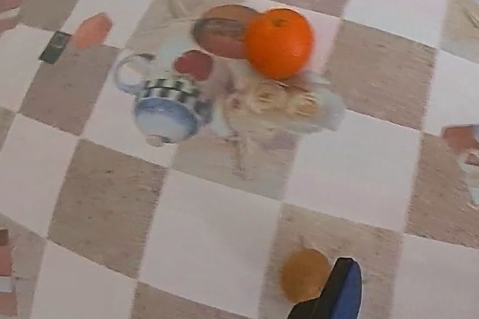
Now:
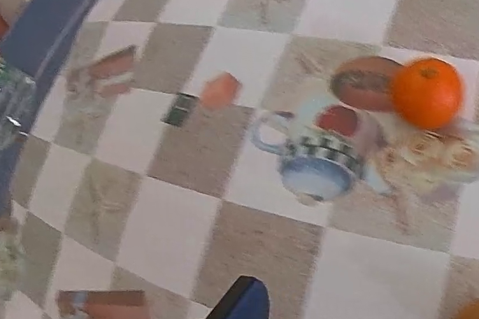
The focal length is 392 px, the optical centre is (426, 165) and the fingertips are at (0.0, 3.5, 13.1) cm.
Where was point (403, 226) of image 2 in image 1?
[240, 172]
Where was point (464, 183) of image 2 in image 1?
[303, 133]
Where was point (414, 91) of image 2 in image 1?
[265, 39]
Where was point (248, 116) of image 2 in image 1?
[114, 56]
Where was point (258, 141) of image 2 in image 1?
[118, 81]
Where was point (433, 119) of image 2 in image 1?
[280, 68]
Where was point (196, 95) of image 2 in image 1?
[71, 34]
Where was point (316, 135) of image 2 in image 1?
[171, 77]
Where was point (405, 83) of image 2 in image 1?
[257, 30]
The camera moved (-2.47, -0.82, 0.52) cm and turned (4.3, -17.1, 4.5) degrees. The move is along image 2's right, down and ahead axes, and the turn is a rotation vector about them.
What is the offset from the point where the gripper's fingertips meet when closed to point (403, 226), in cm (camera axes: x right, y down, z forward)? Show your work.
Same point in image 1: (240, 172)
Lens distortion: too large to triangulate
Depth by eye ≈ 20.4 cm
Right of the camera = (x - centre x) * depth / focal length = (403 - 426) * 20.4 / 392 = -1.2 cm
Down from the camera = (y - centre y) * depth / focal length = (226 - 165) * 20.4 / 392 = 3.2 cm
From the fingertips = (right, down, depth) - fingertips = (-1.2, 3.2, 20.4) - (0.0, 3.5, 13.1) = (-1.2, -0.3, 7.3) cm
Between the fingers? no
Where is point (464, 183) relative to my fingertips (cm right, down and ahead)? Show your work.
Same point in image 1: (303, 133)
Lens distortion: too large to triangulate
Depth by eye ≈ 21.4 cm
Right of the camera = (x - centre x) * depth / focal length = (464 - 426) * 21.4 / 392 = 2.1 cm
Down from the camera = (y - centre y) * depth / focal length = (183 - 165) * 21.4 / 392 = 1.0 cm
From the fingertips = (right, down, depth) - fingertips = (2.1, 1.0, 21.4) - (0.0, 3.5, 13.1) = (2.1, -2.5, 8.3) cm
Between the fingers? no
